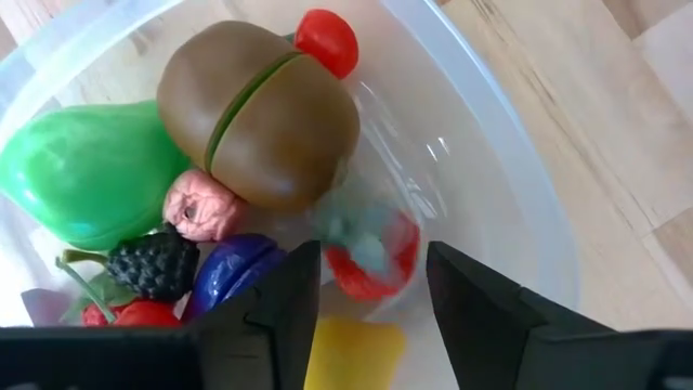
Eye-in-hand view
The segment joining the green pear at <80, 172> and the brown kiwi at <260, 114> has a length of 0.056 m.
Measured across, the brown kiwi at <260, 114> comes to 0.060 m.
